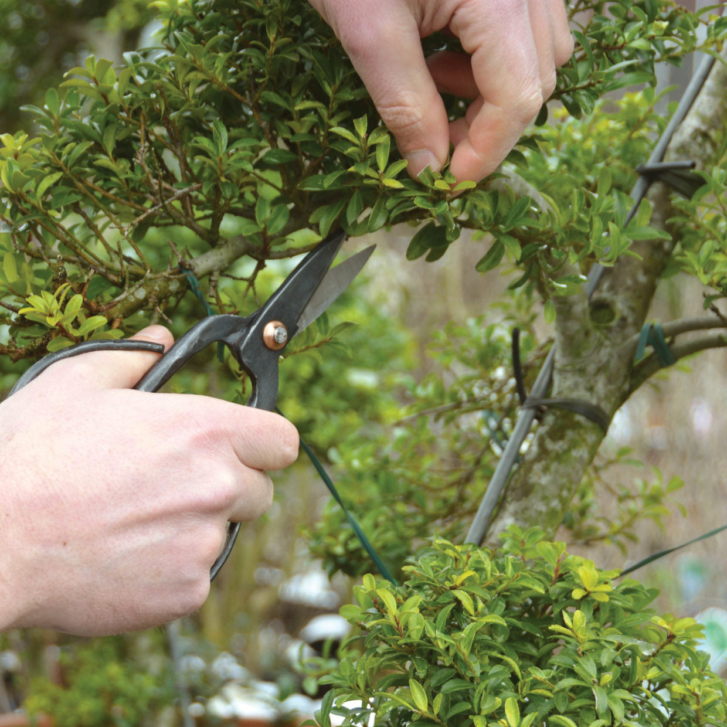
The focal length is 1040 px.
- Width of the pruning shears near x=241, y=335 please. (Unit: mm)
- 84 mm.
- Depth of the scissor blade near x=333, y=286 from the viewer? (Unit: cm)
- 43.4 cm.
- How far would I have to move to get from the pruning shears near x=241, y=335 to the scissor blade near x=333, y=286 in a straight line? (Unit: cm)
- 5.0 cm.
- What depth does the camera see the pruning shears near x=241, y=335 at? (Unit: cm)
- 40.5 cm.
